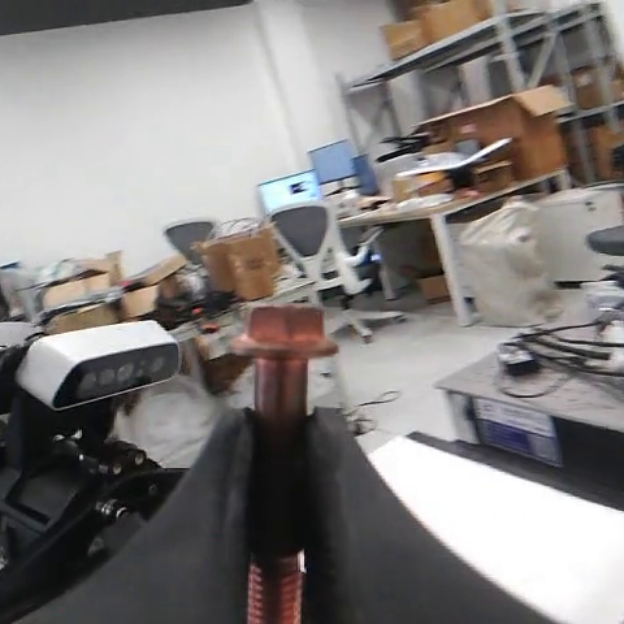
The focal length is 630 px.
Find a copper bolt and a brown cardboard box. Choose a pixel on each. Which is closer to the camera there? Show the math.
Copper bolt: pixel (286, 334), depth ≈ 10.6 cm
Brown cardboard box: pixel (404, 38), depth ≈ 408.6 cm
Depths: 10.6 < 408.6
Closer: copper bolt
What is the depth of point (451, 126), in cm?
392.8
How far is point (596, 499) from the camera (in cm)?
70.2
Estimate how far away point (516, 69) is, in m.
3.88
